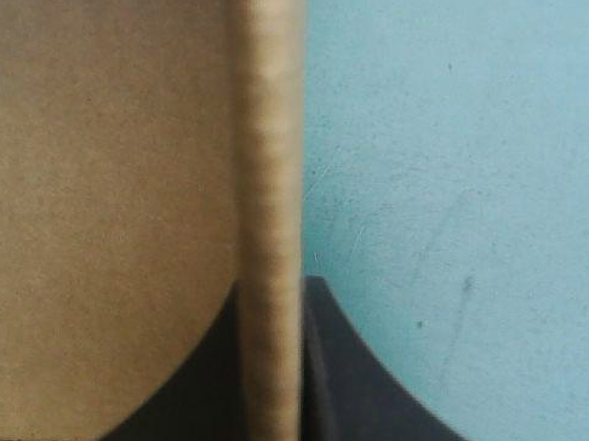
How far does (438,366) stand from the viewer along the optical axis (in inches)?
14.69

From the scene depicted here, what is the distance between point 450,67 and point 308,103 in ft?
0.323

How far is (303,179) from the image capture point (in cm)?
39.8

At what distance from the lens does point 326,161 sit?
40.0cm

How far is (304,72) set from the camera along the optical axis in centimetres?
40.1

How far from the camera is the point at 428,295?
1.248ft

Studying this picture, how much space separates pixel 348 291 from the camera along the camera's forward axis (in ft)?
1.263

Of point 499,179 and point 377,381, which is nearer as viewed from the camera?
point 377,381

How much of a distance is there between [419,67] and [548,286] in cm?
16.1

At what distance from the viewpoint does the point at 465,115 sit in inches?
15.59

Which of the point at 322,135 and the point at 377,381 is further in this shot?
the point at 322,135

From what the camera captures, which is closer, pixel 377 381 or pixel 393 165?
pixel 377 381

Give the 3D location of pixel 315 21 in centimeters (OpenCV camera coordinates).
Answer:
(1.5, -14.1, 41.5)

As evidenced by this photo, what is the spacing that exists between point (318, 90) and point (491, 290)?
0.558ft

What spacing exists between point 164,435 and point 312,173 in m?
0.334

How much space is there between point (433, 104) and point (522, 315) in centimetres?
14.3

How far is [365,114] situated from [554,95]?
0.122 m

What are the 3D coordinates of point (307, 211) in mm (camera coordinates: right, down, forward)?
(8, -6, 394)

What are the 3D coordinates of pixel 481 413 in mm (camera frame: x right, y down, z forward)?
(108, 111, 367)

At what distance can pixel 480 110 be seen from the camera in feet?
1.297

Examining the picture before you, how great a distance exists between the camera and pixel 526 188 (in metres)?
0.385
